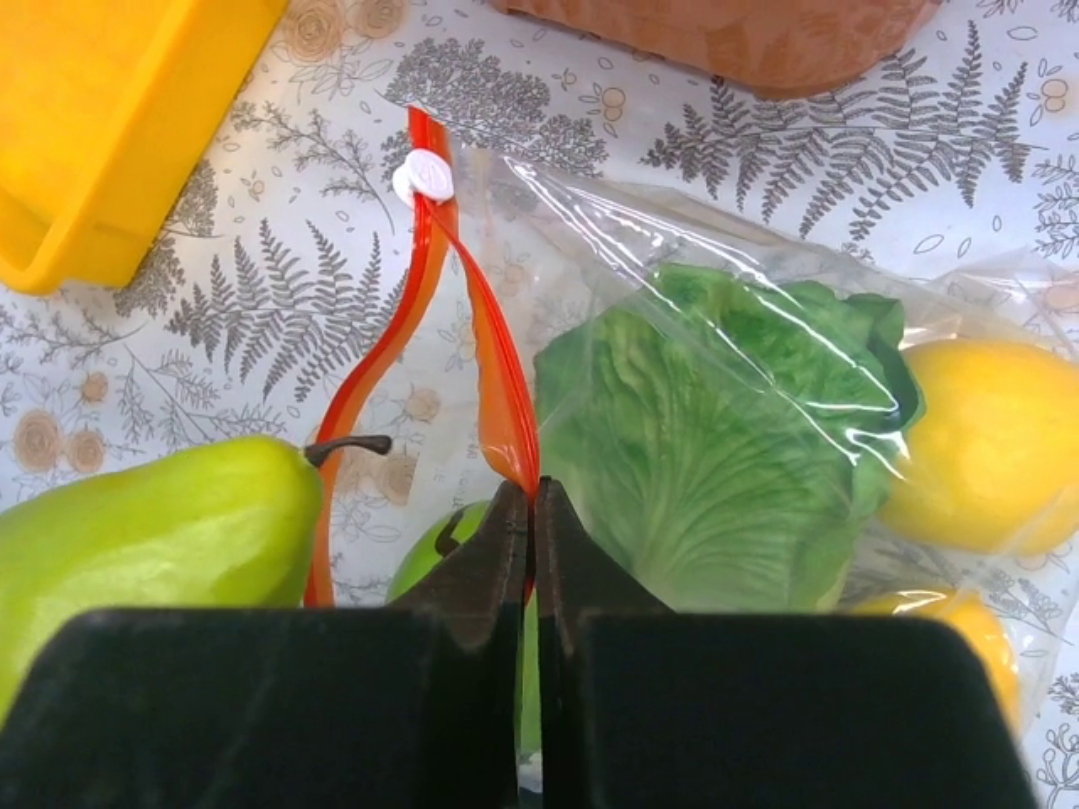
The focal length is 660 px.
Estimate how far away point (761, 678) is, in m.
0.032
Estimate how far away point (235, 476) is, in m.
0.145
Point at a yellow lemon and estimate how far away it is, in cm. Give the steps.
Position in the image: (987, 481)
Opposite edges: (975, 550), (1001, 341)
Size in pixels = sqrt((1001 - 975)^2 + (550 - 341)^2) = 211 px
True size ≈ 7.2 cm
Distance from the camera = focal length * true size / size in pixels = 660 * 7.2 / 211 = 22.5 cm
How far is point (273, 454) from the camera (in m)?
0.149
